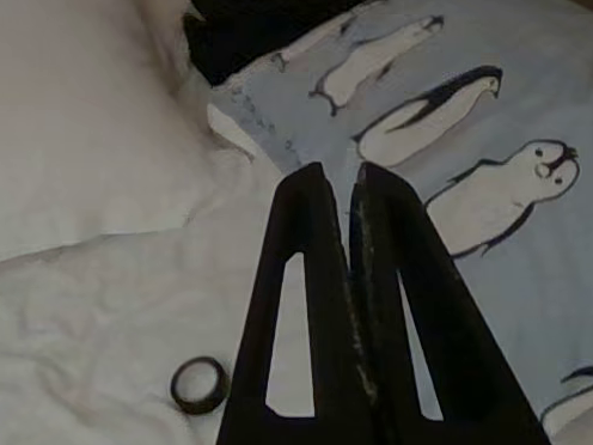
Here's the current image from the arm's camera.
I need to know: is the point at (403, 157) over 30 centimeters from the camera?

yes

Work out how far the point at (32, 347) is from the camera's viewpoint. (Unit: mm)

852 millimeters

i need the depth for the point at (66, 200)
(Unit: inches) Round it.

37 inches

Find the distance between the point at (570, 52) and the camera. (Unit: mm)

561 millimeters

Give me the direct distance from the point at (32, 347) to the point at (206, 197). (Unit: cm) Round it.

27 centimeters

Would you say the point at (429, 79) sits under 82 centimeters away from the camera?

yes

